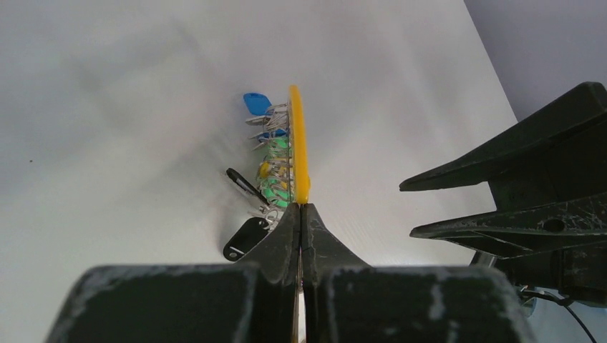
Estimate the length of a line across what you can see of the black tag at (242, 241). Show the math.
Physical span ≈ 4.5 cm
Edges: (226, 258), (265, 219)
Apparent span = sqrt((265 - 226)^2 + (258 - 219)^2) = 55 px
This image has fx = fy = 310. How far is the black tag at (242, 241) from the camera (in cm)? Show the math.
Distance from the camera = focal length * physical span / apparent span = 310 * 4.5 / 55 = 25.4 cm
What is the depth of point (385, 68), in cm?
41.2
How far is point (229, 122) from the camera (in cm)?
27.9
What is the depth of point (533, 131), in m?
0.19
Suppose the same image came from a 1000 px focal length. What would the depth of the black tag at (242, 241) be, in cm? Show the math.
Distance from the camera = focal length * physical span / apparent span = 1000 * 4.5 / 55 = 81.8 cm
